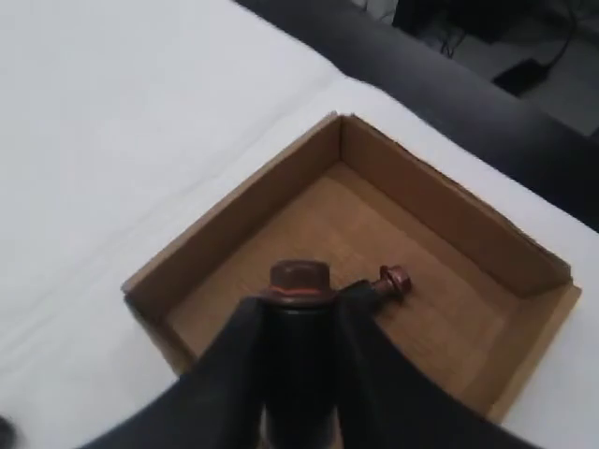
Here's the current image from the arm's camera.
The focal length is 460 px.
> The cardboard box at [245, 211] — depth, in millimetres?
257 mm.
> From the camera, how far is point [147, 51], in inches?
The camera is 14.0 in from point [147, 51].
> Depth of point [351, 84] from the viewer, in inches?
I'd estimate 13.6 in.
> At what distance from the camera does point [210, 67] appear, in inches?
13.7 in from the camera.
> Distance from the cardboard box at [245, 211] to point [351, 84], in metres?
Roughly 0.148 m in a straight line.
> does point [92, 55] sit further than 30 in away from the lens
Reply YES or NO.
NO
